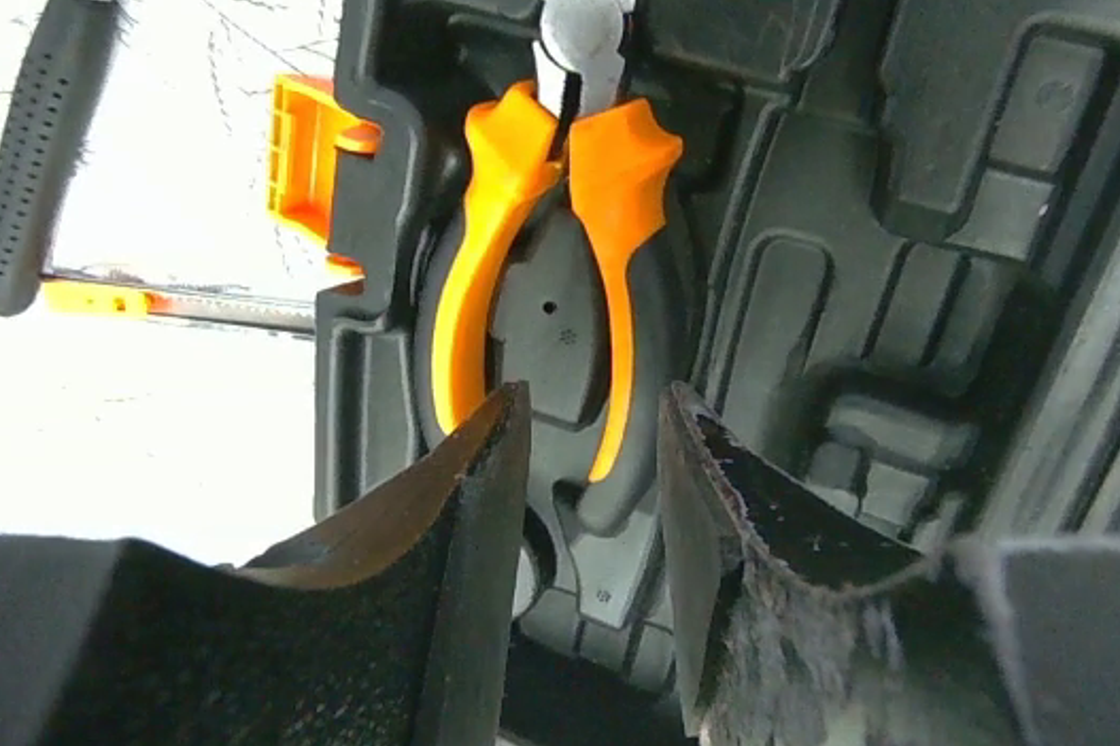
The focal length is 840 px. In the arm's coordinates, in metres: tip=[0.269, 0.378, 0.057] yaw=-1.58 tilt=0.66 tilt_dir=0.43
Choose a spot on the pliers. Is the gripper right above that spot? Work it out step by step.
Pliers: at (568, 126)
Spot straight below the gripper: (619, 368)
Offset right in the picture ≈ -0.009 m
Offset up in the picture ≈ 0.047 m
Picture right, in the arm's axes = (cos(yaw), sin(yaw)) = (cos(-1.58), sin(-1.58)) = (-0.009, -1.000)
Picture up, in the arm's axes = (-sin(yaw), cos(yaw)) = (1.000, -0.009)
Move = offset right · picture right + offset up · picture up = -0.009 · (-0.009, -1.000) + 0.047 · (1.000, -0.009) = (0.047, 0.009) m
New position = tip + move = (0.269, 0.378) + (0.047, 0.009) = (0.316, 0.387) m
Length of the move = √(0.047² + 0.009²) = 0.048 m
Lined up (within 0.02 m)? 0.048 ≥ 0.02, so no
